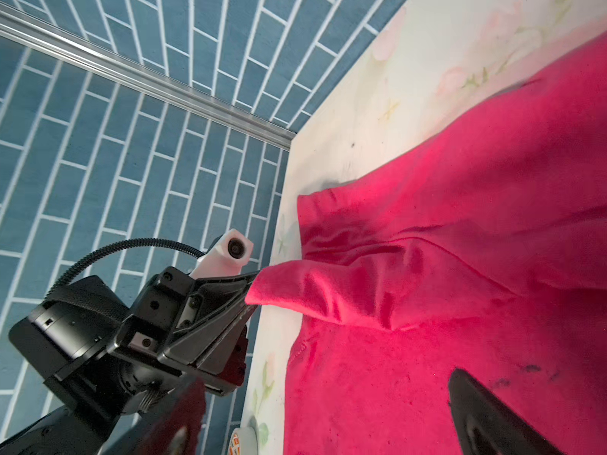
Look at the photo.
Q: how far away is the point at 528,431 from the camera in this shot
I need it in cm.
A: 6.0 centimetres.
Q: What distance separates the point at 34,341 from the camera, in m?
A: 0.209 metres.
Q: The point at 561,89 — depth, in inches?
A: 4.1 inches.
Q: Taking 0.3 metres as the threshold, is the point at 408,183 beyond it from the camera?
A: No.
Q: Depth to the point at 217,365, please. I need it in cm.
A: 18.3 centimetres.
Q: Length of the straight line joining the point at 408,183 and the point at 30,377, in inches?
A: 22.9 inches.
